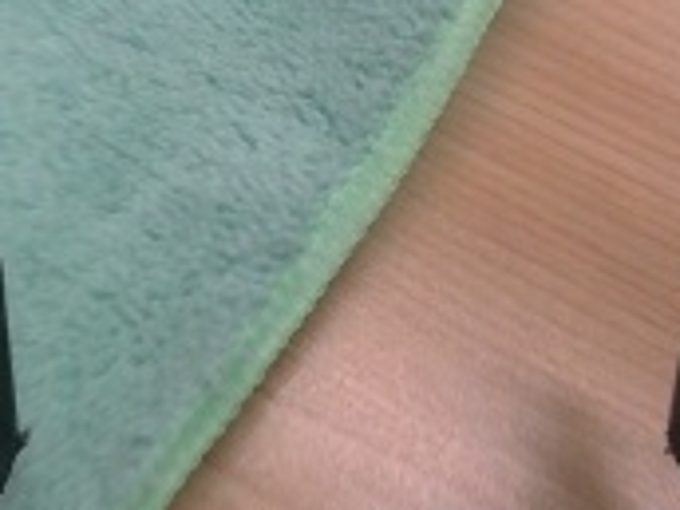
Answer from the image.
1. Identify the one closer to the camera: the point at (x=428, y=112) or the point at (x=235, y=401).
point at (x=235, y=401)
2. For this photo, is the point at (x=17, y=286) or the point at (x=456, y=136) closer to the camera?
point at (x=17, y=286)
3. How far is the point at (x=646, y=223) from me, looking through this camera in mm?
137
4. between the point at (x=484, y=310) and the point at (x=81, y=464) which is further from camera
point at (x=484, y=310)
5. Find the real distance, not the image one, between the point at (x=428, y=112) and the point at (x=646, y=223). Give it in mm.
38
